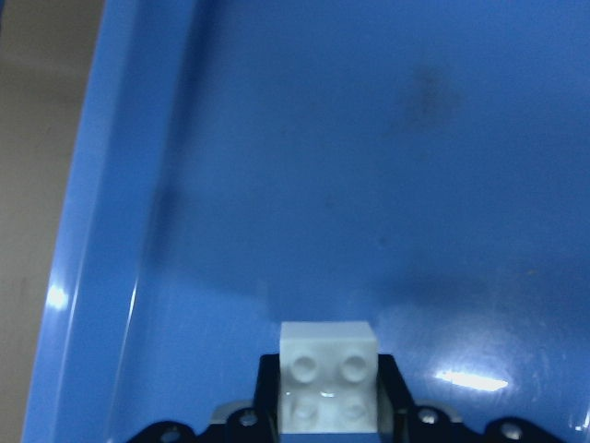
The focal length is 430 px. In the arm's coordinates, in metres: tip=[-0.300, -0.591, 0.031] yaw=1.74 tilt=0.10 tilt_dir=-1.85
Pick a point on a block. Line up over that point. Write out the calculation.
Block: pixel (328, 357)
Going straight down, the gripper lands at: (330, 376)
Offset right in the picture ≈ -0.001 m
Offset up in the picture ≈ 0.014 m
Picture right, in the arm's axes = (cos(yaw), sin(yaw)) = (cos(1.74), sin(1.74)) = (-0.168, 0.986)
Picture up, in the arm's axes = (-sin(yaw), cos(yaw)) = (-0.986, -0.168)
Move = offset right * picture right + offset up * picture up = -0.001 * (-0.168, 0.986) + 0.014 * (-0.986, -0.168) = (-0.014, -0.003) m
New position = tip + move = (-0.300, -0.591) + (-0.014, -0.003) = (-0.314, -0.594) m
Length of the move = sqrt((-0.014)^2 + (-0.003)^2) = 0.014 m
Lined up before the move (within 0.02 m)? 0.014 < 0.02, so yes
